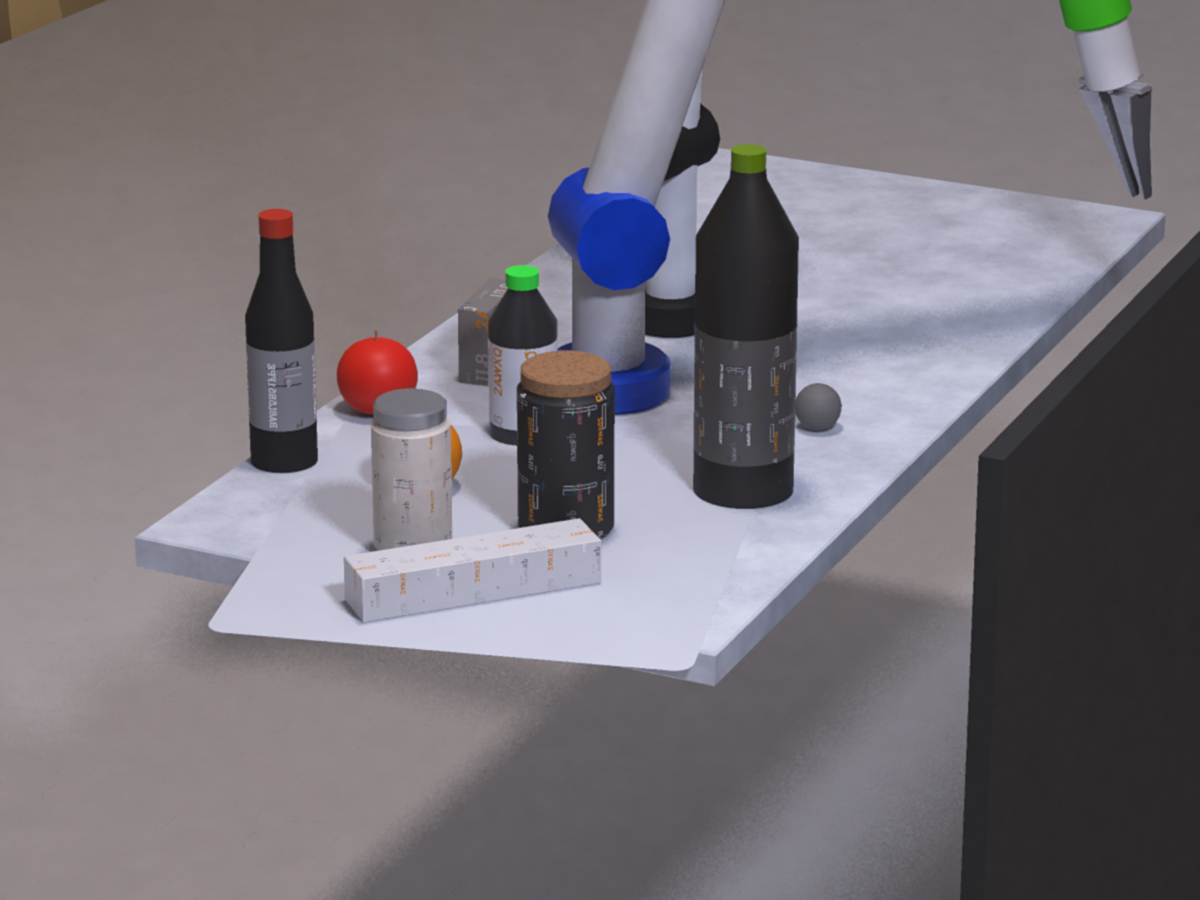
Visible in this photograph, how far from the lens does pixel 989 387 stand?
353.8 centimetres

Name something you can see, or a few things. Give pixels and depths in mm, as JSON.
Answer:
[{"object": "jar", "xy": [411, 469], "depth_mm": 3130}]

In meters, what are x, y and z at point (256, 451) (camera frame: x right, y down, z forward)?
(-0.303, 0.001, 3.347)

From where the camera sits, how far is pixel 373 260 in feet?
18.56

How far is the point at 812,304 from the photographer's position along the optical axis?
373.5 cm

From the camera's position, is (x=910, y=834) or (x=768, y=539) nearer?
(x=768, y=539)

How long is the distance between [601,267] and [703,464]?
0.24 m

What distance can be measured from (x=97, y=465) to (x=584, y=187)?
5.406ft

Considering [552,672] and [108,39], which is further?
[108,39]

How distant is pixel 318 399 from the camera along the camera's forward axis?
16.887ft

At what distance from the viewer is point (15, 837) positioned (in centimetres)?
400.7

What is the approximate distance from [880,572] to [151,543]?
1.59m

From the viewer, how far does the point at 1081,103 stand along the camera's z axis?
20.901 ft

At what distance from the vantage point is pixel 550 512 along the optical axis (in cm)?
318.3

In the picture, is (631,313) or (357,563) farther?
(631,313)

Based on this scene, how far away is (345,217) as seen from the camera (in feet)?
19.15

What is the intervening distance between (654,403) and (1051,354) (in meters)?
1.91

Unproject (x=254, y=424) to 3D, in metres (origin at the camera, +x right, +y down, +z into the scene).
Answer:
(-0.304, -0.022, 3.338)
